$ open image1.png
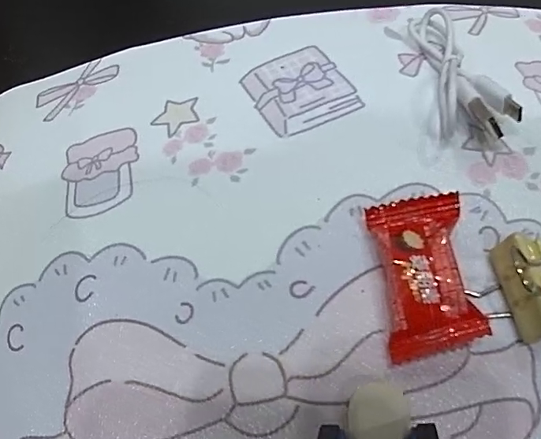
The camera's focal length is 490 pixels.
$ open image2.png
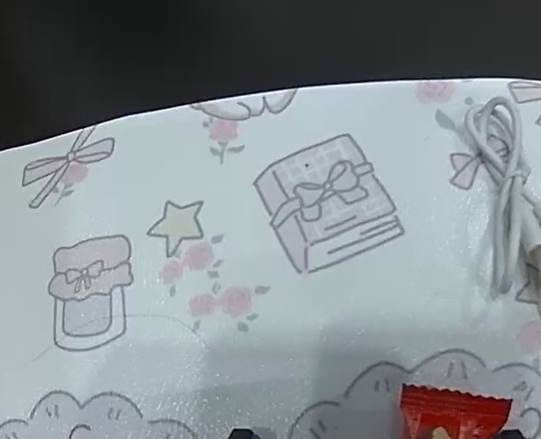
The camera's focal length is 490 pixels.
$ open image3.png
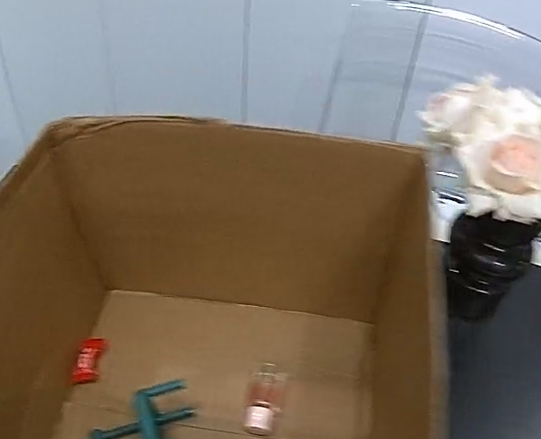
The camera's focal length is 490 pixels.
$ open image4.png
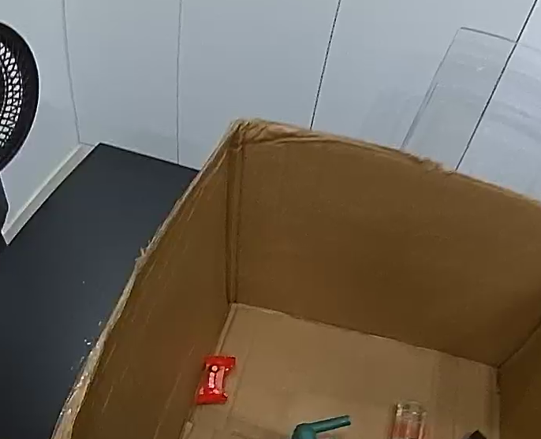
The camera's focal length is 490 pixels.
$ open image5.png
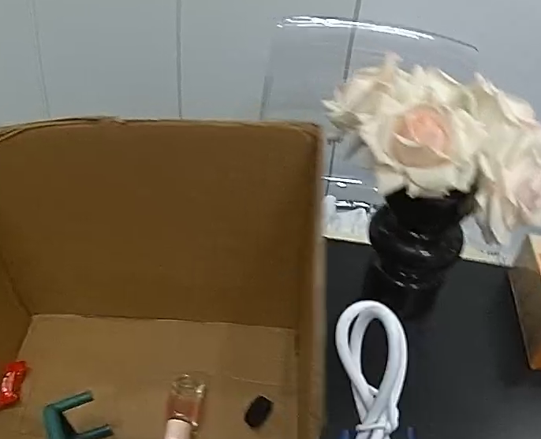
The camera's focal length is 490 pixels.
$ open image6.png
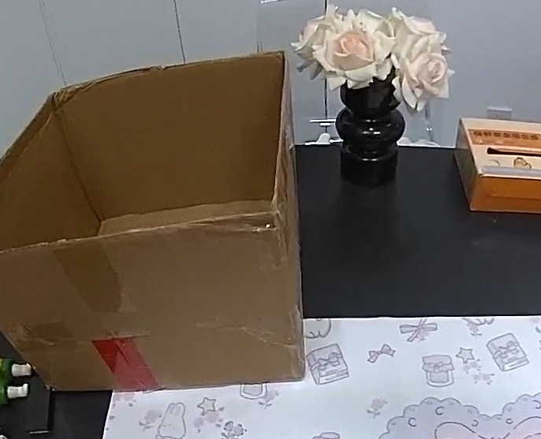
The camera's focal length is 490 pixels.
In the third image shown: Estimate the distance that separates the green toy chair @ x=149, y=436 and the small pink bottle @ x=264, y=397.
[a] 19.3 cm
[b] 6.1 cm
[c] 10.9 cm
c
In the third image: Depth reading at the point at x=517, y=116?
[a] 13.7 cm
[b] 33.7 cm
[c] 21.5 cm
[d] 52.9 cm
b
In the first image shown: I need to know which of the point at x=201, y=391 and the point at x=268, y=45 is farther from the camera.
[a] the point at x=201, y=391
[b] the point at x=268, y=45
b
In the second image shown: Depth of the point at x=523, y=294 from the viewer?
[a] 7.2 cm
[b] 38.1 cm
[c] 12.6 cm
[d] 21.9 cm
c
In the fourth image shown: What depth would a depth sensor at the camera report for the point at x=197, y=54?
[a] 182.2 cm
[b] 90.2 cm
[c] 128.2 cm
c
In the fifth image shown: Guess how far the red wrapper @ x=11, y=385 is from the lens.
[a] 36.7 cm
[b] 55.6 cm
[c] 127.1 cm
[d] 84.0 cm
a
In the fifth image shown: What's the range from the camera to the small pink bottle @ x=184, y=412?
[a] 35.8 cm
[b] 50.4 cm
a
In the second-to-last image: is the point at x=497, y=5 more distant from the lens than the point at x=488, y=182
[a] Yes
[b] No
a
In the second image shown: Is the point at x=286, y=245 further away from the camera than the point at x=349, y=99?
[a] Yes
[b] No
b
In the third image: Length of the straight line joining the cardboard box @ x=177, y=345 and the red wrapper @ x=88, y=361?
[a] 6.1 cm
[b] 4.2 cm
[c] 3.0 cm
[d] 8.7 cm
d
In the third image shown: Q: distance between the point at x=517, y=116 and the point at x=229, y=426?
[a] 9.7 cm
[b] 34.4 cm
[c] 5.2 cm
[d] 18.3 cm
b
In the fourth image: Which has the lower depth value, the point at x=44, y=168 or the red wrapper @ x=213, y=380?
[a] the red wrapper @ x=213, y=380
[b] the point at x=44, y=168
a
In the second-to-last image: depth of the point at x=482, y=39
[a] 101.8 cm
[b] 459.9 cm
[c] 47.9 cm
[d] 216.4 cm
a
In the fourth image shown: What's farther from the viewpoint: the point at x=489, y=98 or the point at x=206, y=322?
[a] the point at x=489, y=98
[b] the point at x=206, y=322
a
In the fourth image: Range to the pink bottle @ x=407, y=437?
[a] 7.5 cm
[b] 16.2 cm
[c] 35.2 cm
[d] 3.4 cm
c
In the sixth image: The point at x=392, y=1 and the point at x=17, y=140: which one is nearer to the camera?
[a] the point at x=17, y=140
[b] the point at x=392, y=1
a
